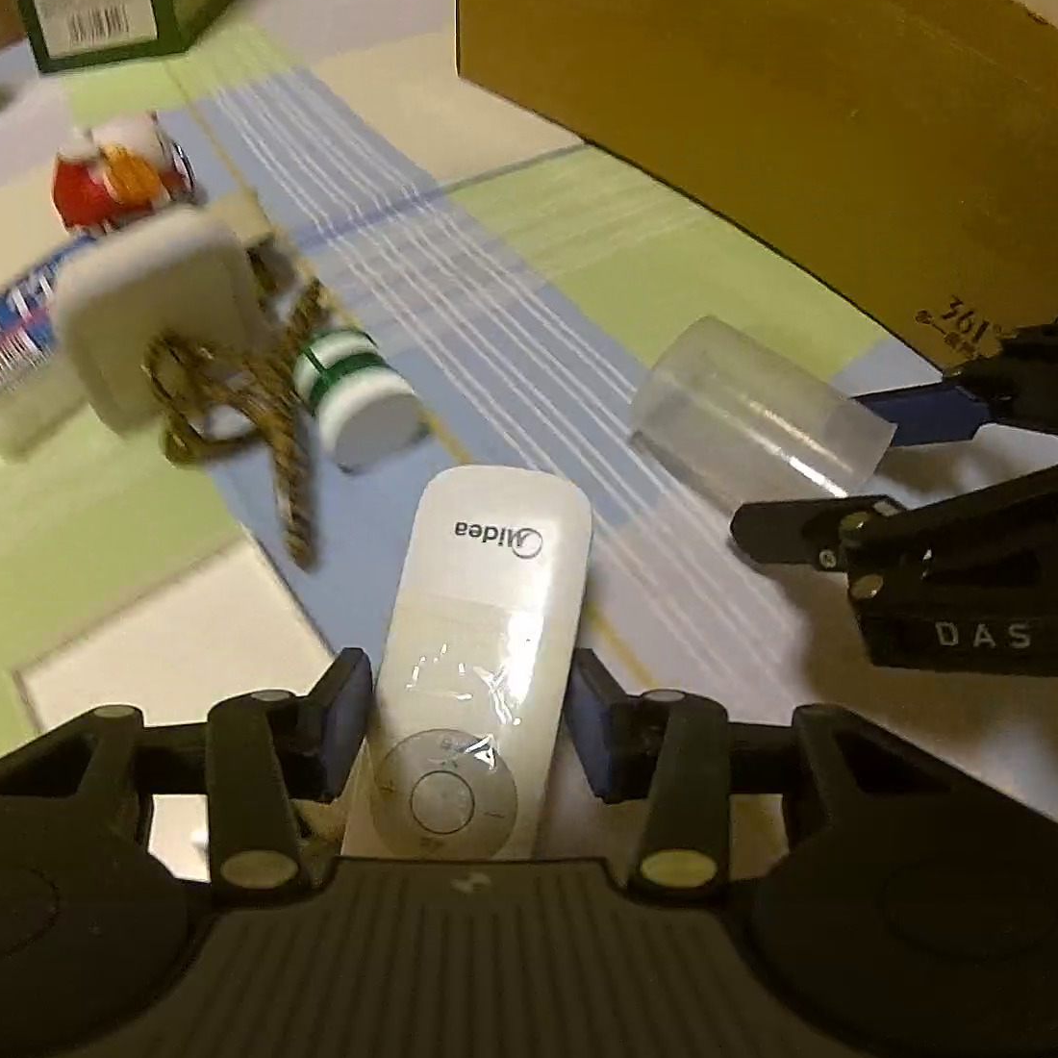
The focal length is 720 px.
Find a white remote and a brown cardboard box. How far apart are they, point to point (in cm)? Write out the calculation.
White remote: at (486, 614), depth ≈ 14.9 cm
Brown cardboard box: at (854, 101), depth ≈ 21.2 cm
Difference in the image plane ≈ 22.1 cm
Depth difference = 21.2 - 14.9 = 6.3 cm
Straight-line distance = √(difference in the image plane² + depth difference²) = √(22.1² + 6.3²) = 23.0 cm
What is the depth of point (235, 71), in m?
0.383
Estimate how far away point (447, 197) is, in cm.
30.5
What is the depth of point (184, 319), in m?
0.210
